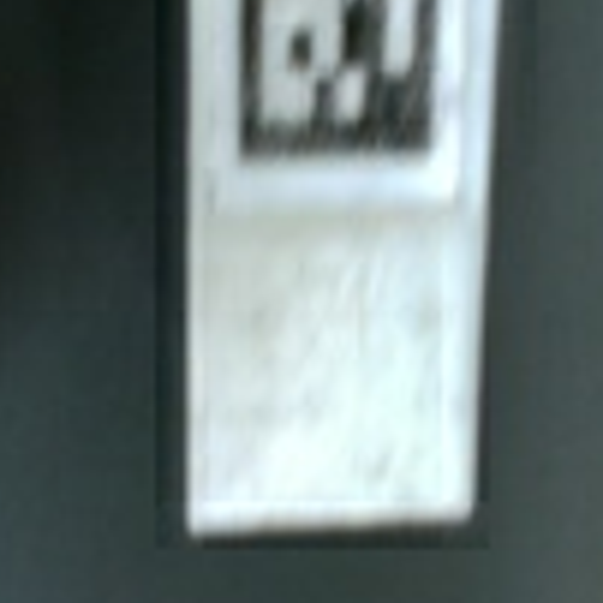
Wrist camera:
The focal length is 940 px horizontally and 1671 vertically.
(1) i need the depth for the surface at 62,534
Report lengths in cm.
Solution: Close to 12.8 cm.
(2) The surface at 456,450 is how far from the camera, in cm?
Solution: It's about 9.9 cm away.
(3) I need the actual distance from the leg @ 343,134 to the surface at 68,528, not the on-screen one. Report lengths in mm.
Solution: Around 56 mm, point to point.
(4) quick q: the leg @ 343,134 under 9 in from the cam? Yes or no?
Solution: yes
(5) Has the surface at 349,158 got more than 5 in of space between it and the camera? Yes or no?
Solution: no
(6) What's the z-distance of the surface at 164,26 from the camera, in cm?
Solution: About 11.9 cm from the camera.
